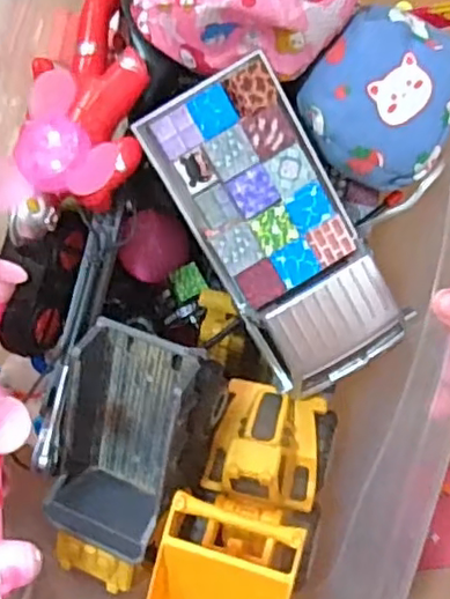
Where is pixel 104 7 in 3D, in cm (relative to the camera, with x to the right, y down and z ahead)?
(-6.6, -16.0, 39.4)

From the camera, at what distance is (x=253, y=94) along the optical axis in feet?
1.16

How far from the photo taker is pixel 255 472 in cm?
36.6

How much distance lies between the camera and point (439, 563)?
487 millimetres

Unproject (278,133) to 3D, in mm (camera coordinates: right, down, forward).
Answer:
(25, -79, 341)

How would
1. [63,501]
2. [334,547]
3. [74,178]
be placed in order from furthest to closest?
[334,547] > [63,501] > [74,178]

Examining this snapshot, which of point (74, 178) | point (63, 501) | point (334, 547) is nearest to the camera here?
point (74, 178)

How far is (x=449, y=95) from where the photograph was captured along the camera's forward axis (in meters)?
0.37

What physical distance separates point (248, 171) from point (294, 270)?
54 mm

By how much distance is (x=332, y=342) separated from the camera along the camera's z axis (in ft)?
1.15

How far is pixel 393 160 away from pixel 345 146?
2.8cm

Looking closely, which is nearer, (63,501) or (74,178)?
(74,178)

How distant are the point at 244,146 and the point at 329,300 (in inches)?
3.33

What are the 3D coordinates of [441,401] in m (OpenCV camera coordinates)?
(0.104, 0.049, 0.339)

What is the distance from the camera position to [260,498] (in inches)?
15.23

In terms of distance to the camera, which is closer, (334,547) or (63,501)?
(63,501)

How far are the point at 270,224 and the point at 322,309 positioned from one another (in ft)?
0.16

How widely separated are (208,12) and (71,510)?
0.25 metres

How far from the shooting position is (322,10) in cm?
34.2

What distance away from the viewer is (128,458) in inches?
15.36

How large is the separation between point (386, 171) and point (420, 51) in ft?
0.20

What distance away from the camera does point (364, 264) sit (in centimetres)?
34.9
